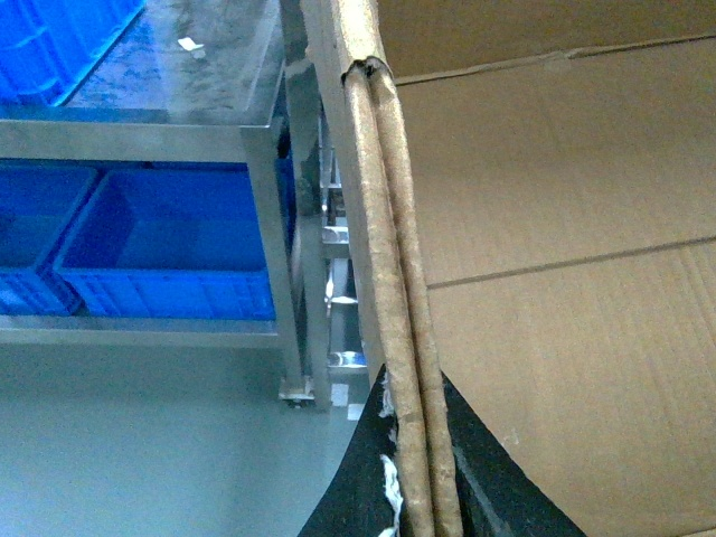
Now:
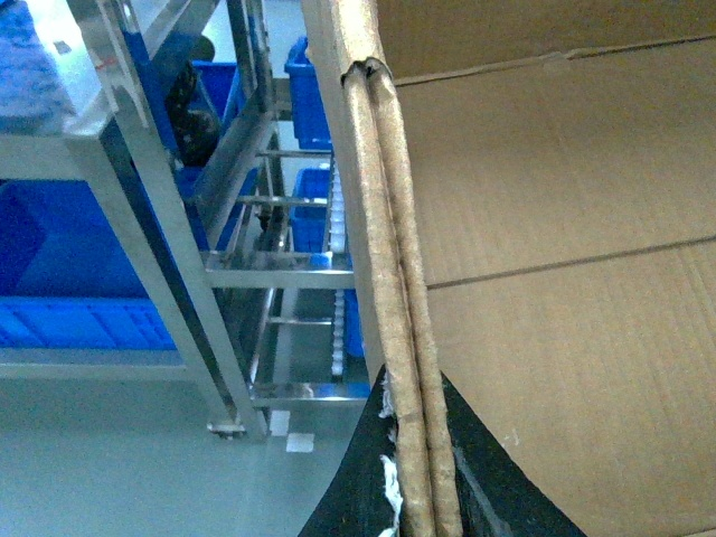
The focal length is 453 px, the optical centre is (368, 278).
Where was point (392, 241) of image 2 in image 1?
moved
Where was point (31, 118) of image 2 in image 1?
[199, 112]
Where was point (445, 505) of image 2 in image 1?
on the gripper
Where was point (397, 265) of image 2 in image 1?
moved
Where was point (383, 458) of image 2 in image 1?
on the gripper
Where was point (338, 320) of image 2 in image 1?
hidden
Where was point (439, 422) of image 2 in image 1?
on the gripper
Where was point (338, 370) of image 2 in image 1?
hidden
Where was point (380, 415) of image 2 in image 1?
on the gripper
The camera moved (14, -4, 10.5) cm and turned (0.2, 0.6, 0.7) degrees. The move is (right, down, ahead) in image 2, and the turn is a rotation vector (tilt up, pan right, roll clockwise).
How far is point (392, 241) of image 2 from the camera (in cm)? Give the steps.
Same point in image 1: it moved, so can't triangulate
Depth by eye ≈ 7.1 cm
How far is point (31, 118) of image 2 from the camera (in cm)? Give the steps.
Same point in image 1: (199, 112)
Lens distortion: small
With the camera's turn undone = (199, 112) rotated by (-0.2, -0.6, -0.7) degrees = (192, 115)
Parallax in x = 192 - 31 = 161 px
Pixels from centre = 192 - 368 = -176 px
Depth = (focal length × move right - pixels from centre × move ahead) / parallax = (453 × 14 - (-176) × 10.5) / 161 = (6342 - (-1848)) / 161 = 8190 / 161 = 50.9 cm
